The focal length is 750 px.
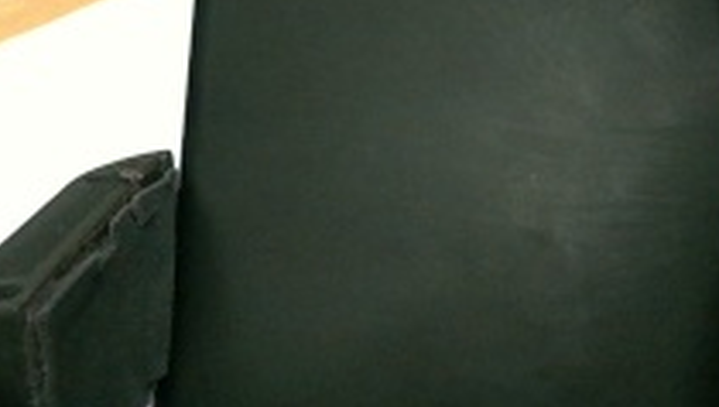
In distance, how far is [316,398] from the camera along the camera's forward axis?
98 mm

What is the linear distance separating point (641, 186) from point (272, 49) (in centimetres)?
6.1

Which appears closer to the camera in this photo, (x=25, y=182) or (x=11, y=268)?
(x=11, y=268)

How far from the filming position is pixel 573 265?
98mm

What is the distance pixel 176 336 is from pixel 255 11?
2.14 inches

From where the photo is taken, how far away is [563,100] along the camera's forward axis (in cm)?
10.8

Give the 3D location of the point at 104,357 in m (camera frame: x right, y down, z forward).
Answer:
(-0.027, 0.016, 0.081)

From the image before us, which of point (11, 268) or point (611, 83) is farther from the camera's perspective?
point (611, 83)

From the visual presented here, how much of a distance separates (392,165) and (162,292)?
0.118 ft

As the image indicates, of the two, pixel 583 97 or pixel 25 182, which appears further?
pixel 25 182

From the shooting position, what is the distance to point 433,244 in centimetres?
10.2

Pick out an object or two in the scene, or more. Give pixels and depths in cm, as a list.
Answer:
- case (457, 159): 10.7 cm

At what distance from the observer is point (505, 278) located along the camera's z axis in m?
0.10

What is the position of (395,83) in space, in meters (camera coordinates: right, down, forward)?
(0.006, -0.018, 0.114)

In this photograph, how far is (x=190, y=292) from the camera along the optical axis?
0.10 m

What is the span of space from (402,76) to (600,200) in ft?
0.12

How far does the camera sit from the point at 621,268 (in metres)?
0.10

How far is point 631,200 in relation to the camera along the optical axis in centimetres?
10.0
